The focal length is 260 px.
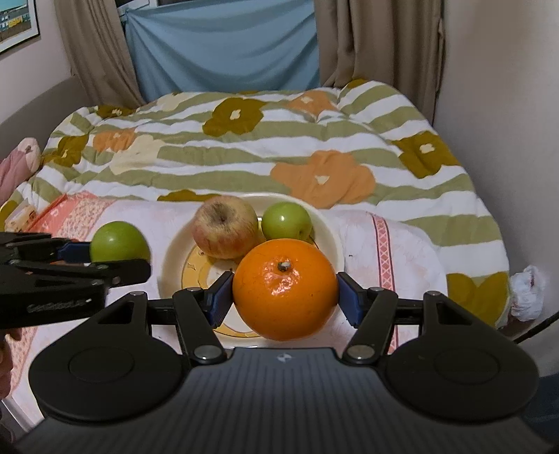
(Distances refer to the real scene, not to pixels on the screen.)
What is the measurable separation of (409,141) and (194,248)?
2.557ft

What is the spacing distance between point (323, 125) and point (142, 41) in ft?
4.290

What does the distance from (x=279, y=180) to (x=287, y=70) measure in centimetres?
95.0

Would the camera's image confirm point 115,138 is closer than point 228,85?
Yes

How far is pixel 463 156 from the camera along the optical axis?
929 mm

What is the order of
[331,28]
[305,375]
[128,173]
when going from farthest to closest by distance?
[331,28], [128,173], [305,375]

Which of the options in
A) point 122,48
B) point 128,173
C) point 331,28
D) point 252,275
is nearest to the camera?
point 252,275

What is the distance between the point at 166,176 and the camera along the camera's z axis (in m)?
0.777

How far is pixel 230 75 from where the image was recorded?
4.384 feet

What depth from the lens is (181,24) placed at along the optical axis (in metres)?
1.113

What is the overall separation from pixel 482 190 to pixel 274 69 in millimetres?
1211

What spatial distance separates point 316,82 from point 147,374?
153.9 cm

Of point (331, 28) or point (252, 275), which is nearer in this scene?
point (252, 275)

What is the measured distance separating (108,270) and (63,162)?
1.135 m

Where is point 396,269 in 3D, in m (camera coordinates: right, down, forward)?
(0.130, 0.061, 0.276)

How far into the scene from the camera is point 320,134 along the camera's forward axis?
0.792m

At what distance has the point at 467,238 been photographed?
46.8 cm

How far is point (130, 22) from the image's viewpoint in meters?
1.050

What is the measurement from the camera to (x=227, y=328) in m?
0.238

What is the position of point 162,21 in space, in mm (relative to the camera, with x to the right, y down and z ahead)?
(-708, -1142, 1087)

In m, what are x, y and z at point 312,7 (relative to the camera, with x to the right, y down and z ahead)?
(0.154, -1.078, 1.023)

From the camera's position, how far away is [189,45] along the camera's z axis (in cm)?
121.0

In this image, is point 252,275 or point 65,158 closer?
point 252,275
